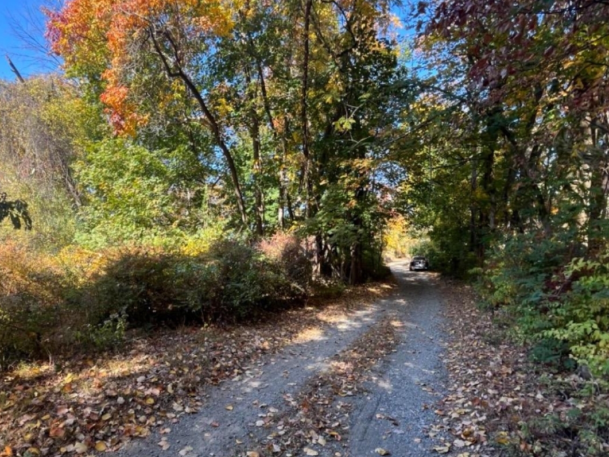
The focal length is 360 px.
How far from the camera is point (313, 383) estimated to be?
477 centimetres

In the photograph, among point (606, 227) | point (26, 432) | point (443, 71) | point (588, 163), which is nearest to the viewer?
point (26, 432)

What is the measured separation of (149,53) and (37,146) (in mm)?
10264

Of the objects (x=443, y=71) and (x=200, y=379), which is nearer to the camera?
(x=200, y=379)

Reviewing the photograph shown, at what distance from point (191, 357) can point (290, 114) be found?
383 inches

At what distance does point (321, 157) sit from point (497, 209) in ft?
23.8

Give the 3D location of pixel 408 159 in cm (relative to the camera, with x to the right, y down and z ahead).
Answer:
(320, -211, 1213)

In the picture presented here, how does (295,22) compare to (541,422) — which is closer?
(541,422)

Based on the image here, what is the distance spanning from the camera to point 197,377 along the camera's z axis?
4632mm

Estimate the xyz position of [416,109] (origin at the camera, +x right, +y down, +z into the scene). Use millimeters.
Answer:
(2202, -2375, 7873)

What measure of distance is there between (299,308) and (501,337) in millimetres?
4804

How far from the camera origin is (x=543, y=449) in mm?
3087

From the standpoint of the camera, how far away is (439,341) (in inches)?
281

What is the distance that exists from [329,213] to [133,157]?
8.67m

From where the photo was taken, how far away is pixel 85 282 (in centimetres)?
606

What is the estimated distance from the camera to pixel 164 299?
6.96 meters

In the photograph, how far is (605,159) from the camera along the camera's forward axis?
22.0ft

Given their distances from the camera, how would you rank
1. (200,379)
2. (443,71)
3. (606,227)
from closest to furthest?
(200,379) < (606,227) < (443,71)

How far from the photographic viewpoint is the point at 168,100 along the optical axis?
38.8ft

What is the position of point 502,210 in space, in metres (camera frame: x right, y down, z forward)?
(7.21, -0.55, 14.40)

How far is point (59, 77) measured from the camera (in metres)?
16.5

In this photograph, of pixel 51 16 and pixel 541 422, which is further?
pixel 51 16

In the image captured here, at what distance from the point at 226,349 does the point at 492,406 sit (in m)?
3.88
